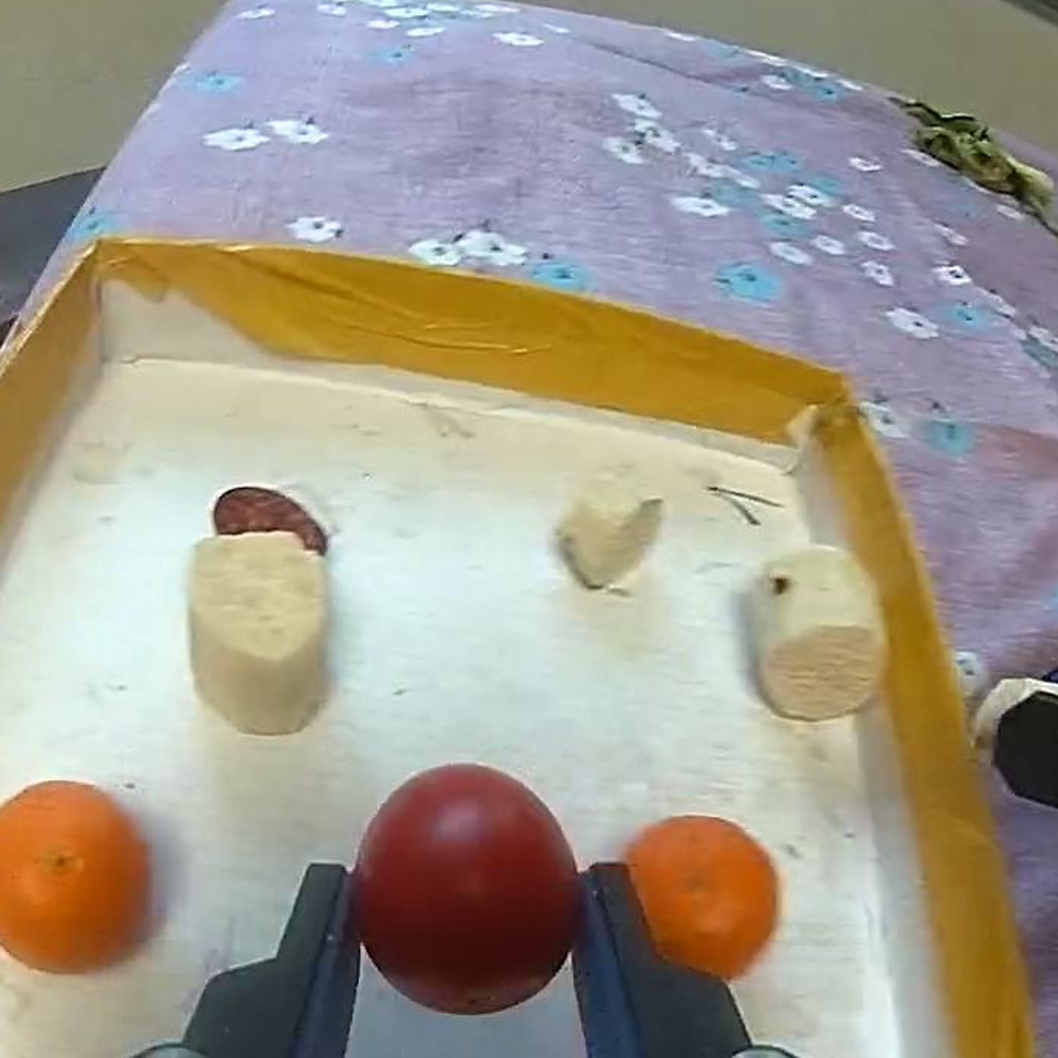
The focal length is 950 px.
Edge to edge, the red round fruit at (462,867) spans 3 cm.
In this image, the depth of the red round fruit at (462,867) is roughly 11 cm.
